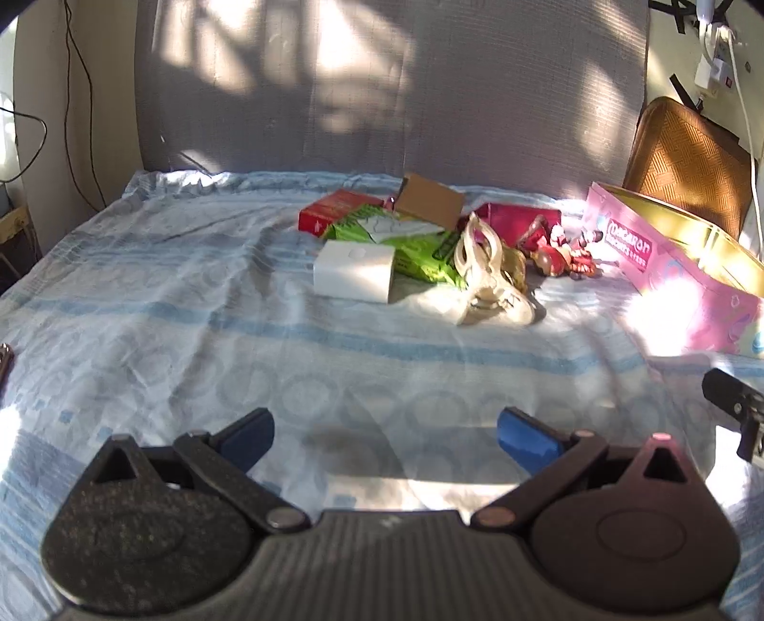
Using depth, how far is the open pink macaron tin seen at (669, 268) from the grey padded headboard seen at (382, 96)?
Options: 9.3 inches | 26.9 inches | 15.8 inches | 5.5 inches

15.8 inches

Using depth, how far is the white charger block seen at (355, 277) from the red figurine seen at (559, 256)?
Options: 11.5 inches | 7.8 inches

7.8 inches

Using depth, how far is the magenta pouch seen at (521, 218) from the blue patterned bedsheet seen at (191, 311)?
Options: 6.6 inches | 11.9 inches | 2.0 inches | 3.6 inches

11.9 inches

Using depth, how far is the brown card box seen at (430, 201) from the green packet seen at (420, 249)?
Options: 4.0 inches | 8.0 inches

4.0 inches

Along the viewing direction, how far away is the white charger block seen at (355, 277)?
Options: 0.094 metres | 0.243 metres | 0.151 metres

0.243 metres

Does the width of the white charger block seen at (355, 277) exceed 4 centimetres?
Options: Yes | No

Yes

